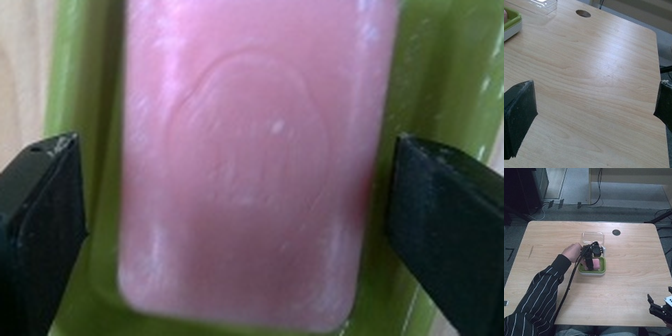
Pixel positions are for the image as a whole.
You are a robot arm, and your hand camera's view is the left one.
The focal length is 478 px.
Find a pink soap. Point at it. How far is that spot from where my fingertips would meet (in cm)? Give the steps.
Where the fingertips would meet: pixel (228, 191), depth: about 11.4 cm
Pink soap: pixel (257, 137), depth: about 9.3 cm
Forward = object depth - fingertip depth = 9.3 - 11.4 = -2.1 cm
Right of the fingertips: about 0.4 cm
Down from the fingertips: about -1.2 cm
Total distance = sqrt(forward^2 + right^2 + down^2) = sqrt((-2.1)^2 + 0.4^2 + (-1.2)^2) = 2.5 cm
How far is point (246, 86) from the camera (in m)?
0.088
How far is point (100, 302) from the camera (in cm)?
12.8
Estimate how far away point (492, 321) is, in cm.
6.6
